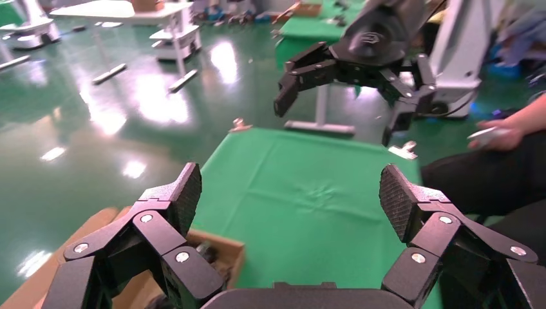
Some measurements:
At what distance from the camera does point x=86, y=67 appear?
~323 cm

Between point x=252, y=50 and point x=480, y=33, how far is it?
~251 cm

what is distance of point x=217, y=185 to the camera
~73 cm

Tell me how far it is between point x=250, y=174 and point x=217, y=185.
~9 cm

